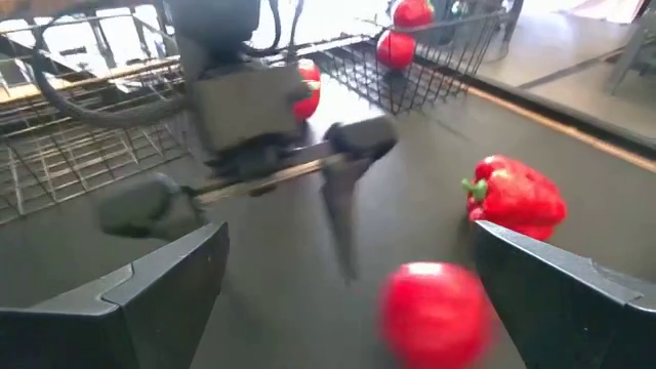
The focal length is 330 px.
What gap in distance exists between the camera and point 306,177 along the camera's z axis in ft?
1.230

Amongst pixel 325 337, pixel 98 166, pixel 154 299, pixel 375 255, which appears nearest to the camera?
pixel 154 299

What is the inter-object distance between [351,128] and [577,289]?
156 mm

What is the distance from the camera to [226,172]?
0.196 m

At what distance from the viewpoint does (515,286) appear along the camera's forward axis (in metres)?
0.086

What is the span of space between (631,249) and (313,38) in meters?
0.601

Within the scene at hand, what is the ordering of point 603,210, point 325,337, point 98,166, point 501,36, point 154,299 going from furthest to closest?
point 501,36 → point 98,166 → point 603,210 → point 325,337 → point 154,299

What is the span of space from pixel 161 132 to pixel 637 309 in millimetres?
493

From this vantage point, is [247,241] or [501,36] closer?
[247,241]

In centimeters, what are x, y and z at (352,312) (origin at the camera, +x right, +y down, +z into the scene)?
(1.8, 9.7, 25.3)

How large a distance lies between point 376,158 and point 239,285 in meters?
0.155

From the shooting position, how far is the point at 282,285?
0.271 metres

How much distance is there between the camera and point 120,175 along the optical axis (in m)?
0.380

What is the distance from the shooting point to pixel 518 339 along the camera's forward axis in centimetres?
8.6

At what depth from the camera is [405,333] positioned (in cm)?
19.0

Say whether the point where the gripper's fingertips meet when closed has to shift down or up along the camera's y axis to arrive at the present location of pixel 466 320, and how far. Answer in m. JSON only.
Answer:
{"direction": "down", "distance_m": 0.056}

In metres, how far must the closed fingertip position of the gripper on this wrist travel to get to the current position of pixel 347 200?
0.103

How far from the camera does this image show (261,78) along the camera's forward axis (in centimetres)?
16.1

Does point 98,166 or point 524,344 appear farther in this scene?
point 98,166

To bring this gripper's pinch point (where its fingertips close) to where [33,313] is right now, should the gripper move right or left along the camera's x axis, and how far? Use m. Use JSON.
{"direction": "left", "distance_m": 0.048}

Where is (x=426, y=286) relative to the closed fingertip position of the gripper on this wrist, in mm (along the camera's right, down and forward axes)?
(47, 41, 84)

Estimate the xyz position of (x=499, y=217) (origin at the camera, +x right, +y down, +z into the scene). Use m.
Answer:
(0.142, 0.027, 0.274)

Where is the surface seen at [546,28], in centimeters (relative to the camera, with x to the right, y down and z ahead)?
(230.9, -165.3, 347.6)

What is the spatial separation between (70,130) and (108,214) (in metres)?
0.382

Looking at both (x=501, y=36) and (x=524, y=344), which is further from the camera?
(x=501, y=36)

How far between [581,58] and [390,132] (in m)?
3.497

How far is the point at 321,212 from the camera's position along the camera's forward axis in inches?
13.14
